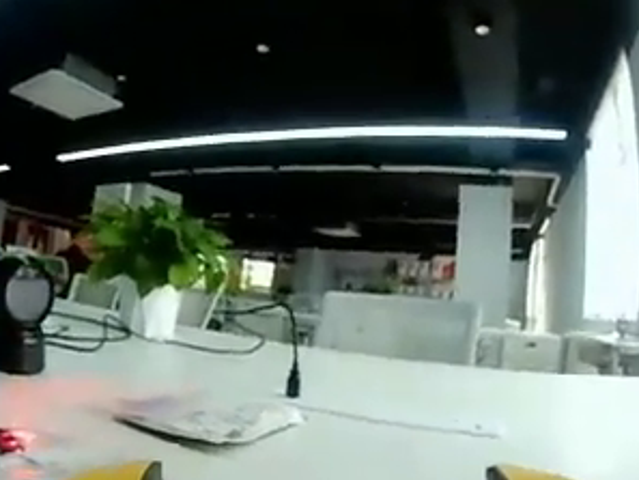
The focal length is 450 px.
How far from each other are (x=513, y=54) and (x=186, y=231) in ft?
9.59

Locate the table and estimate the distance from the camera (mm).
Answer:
[338, 474], 307 mm

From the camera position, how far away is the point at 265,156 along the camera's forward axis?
5046mm

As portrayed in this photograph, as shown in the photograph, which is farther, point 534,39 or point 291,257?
point 291,257

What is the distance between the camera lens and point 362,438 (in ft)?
1.33

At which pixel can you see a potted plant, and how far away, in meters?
(153, 270), 0.931 meters

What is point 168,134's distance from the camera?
4.78 metres

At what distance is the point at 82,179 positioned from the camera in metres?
5.50

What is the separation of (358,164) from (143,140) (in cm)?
239.0

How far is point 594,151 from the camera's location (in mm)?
3609

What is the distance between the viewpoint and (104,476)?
0.09 meters

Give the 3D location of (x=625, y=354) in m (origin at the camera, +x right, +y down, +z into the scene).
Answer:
(1.061, 0.395, 1.298)

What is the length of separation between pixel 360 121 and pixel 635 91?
249.5cm

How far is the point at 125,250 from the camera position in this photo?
0.91 meters

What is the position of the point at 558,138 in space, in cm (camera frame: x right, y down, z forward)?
(227.8, -98.8, 388.3)

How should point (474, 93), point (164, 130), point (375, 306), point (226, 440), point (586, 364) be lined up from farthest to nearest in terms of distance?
point (164, 130), point (474, 93), point (586, 364), point (375, 306), point (226, 440)

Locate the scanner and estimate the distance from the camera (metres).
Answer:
(20, 315), 0.438 metres

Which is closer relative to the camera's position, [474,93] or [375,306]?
[375,306]

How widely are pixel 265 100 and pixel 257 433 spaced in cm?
395.7

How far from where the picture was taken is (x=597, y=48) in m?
2.61
